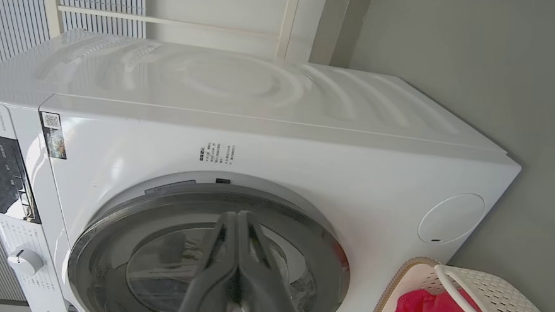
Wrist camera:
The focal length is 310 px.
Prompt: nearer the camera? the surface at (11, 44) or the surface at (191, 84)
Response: the surface at (191, 84)

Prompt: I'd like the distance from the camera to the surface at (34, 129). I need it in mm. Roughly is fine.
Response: ~373 mm

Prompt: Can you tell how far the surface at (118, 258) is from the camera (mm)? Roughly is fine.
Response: ~478 mm

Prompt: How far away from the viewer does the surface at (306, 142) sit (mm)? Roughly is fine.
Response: ~437 mm

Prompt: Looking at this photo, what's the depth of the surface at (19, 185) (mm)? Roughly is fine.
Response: ~413 mm

